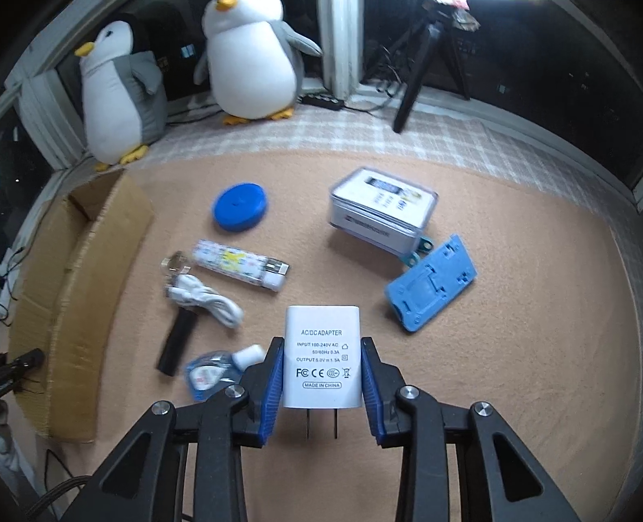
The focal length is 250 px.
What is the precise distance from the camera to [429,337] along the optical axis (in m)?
0.155

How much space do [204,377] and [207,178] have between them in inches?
8.23

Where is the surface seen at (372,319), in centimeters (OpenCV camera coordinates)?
(3.5, 3.9, 16.5)

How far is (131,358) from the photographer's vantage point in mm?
154

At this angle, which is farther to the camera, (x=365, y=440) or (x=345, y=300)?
(x=345, y=300)

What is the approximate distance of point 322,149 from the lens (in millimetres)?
260

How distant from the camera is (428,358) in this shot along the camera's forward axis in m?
0.148

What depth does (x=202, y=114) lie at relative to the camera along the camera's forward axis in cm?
35.1

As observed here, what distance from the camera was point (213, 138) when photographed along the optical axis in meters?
0.300

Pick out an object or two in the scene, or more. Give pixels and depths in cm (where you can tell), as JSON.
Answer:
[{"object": "patterned lighter", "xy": [239, 264], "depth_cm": 17.9}, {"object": "small bottle", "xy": [214, 370], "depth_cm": 13.6}, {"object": "black stick", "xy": [178, 343], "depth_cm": 15.0}, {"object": "tripod", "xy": [418, 71]}, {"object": "blue round case", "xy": [240, 206], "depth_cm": 20.5}, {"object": "white cable", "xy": [206, 299]}]

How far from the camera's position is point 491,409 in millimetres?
57

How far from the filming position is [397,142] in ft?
0.873

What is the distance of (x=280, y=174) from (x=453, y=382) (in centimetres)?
23.6

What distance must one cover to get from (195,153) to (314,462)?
0.359m

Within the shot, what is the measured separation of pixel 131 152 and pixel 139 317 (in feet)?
1.061

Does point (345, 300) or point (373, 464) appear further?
point (345, 300)

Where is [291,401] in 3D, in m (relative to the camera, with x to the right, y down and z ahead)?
(-0.013, 0.058, 0.092)

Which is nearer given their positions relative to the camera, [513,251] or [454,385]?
[454,385]
